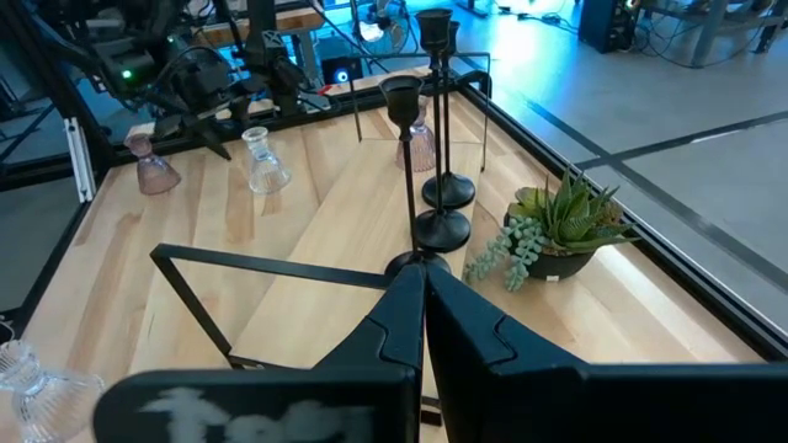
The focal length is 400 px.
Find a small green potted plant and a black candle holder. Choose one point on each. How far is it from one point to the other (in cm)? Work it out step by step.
Small green potted plant: at (562, 223), depth: about 39.1 cm
Black candle holder: at (400, 87), depth: about 35.7 cm
Gap across the image: about 20.0 cm
Depth gap = 39.1 - 35.7 = 3.4 cm
Straight-line distance = sqrt(gap across the image^2 + depth gap^2) = sqrt(20.0^2 + 3.4^2) = 20.3 cm
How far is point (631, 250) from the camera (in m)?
0.473
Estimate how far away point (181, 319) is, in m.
0.462
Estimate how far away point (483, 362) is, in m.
0.062
